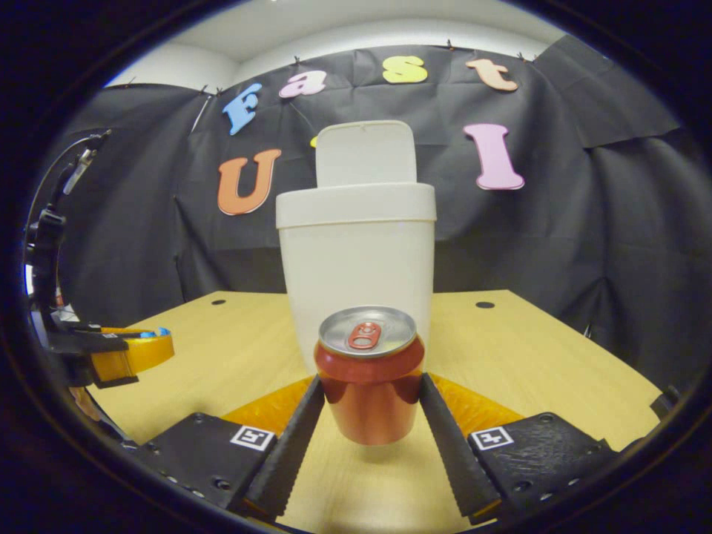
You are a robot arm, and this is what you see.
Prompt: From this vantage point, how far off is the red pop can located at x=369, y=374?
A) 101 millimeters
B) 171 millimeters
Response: A

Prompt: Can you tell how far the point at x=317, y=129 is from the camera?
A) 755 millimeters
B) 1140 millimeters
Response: A

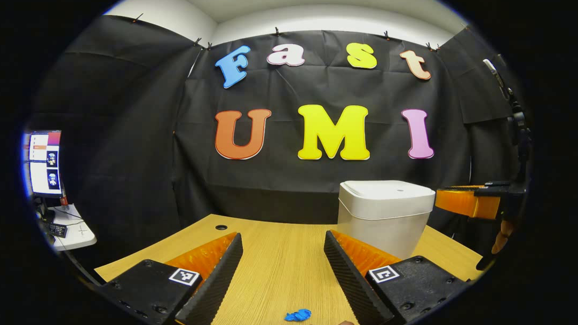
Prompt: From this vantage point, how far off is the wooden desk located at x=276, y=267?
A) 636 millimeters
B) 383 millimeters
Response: B

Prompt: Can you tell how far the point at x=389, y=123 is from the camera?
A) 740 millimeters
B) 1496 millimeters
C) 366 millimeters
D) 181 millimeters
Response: A

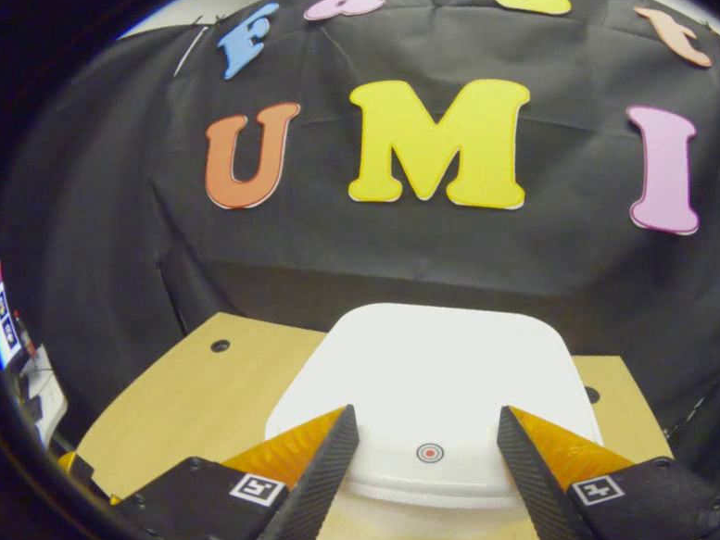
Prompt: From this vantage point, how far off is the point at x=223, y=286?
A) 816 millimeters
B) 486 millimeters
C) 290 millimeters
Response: A

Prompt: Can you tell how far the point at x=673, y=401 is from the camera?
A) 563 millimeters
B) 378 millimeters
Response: B

